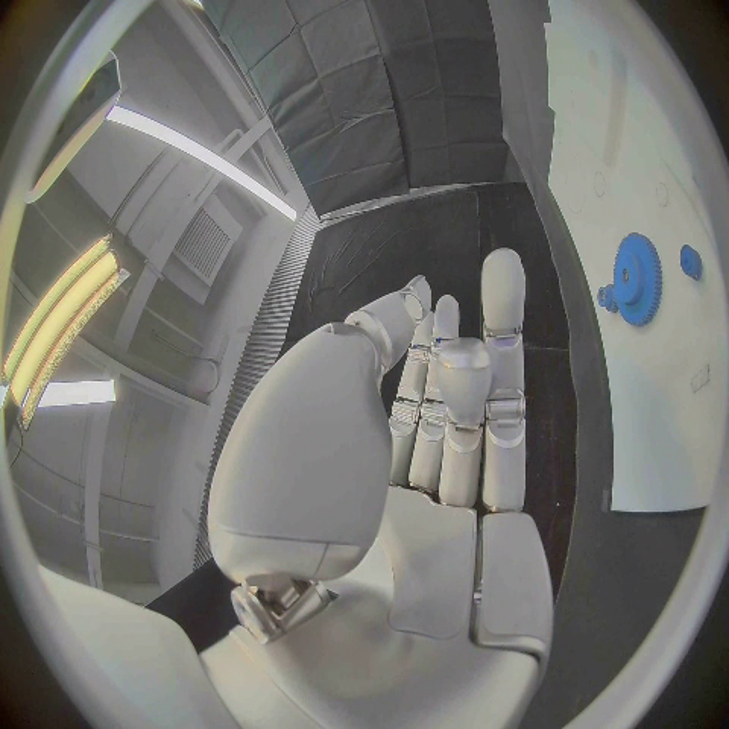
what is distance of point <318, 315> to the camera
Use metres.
It's roughly 1.026 meters from the lens.

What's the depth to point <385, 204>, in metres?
Depth: 1.118 meters.

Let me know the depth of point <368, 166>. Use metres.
0.957 meters or so.

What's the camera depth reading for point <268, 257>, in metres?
1.552 meters.

